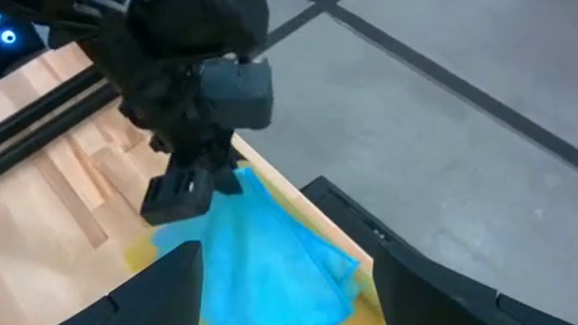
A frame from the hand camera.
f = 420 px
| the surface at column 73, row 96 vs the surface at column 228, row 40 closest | surface at column 228, row 40 |
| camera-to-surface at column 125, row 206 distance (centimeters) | 56.0 |
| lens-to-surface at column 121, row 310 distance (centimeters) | 6.6 |
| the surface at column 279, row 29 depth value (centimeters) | 198.6 |
